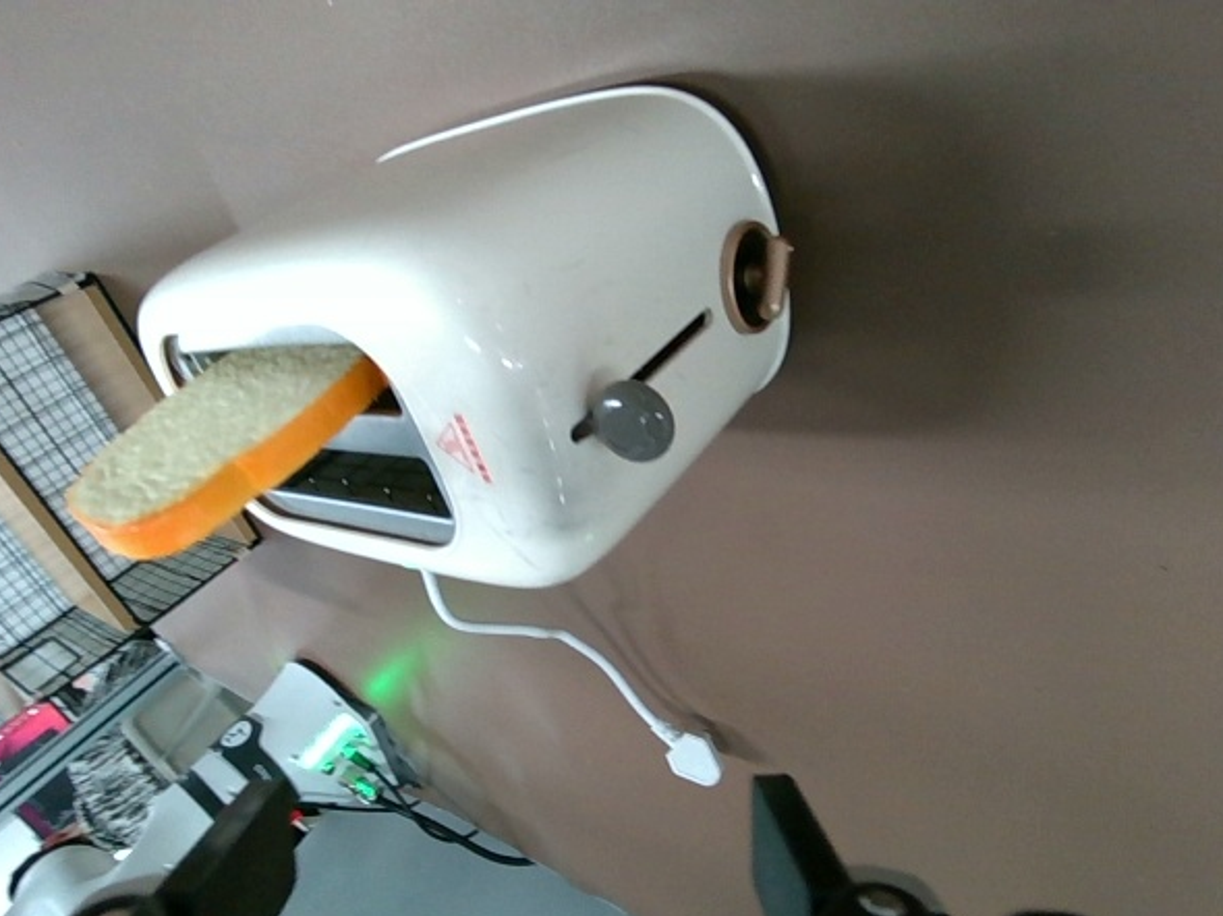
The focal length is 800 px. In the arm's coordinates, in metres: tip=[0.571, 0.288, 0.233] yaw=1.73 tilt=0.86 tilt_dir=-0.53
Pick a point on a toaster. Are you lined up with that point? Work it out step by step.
Toaster: at (510, 374)
Spot straight below the gripper: (929, 281)
Error right in the picture ~ -0.066 m
Error up in the picture ~ 0.023 m (as if seen from straight overhead; perspective puts the point's pixel below the landing spot)
Picture right, in the arm's axes = (cos(yaw), sin(yaw)) = (cos(1.73), sin(1.73)) = (-0.159, 0.987)
Picture up, in the arm's axes = (-sin(yaw), cos(yaw)) = (-0.987, -0.159)
Move = error right * picture right + error up * picture up = -0.066 * (-0.159, 0.987) + 0.023 * (-0.987, -0.159) = (-0.012, -0.069) m
Goal = tip + move = (0.571, 0.288) + (-0.012, -0.069) = (0.559, 0.219) m
Distance to move = sqrt((-0.012)**2 + (-0.069)**2) = 0.070 m
Lined up (within 0.02 m)? 0.070 >= 0.02, so no
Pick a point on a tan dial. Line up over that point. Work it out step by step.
Tan dial: at (755, 276)
Spot straight below the gripper: (929, 281)
Error right in the picture ~ -0.049 m
Error up in the picture ~ 0.007 m
Picture right, in the arm's axes = (cos(yaw), sin(yaw)) = (cos(1.73), sin(1.73)) = (-0.159, 0.987)
Picture up, in the arm's axes = (-sin(yaw), cos(yaw)) = (-0.987, -0.159)
Move = error right * picture right + error up * picture up = -0.049 * (-0.159, 0.987) + 0.007 * (-0.987, -0.159) = (0.001, -0.049) m
Goal = tip + move = (0.571, 0.288) + (0.001, -0.049) = (0.572, 0.239) m
Distance to move = sqrt(0.001**2 + (-0.049)**2) = 0.049 m
Lined up before the move (within 0.02 m)? 0.049 >= 0.02, so no
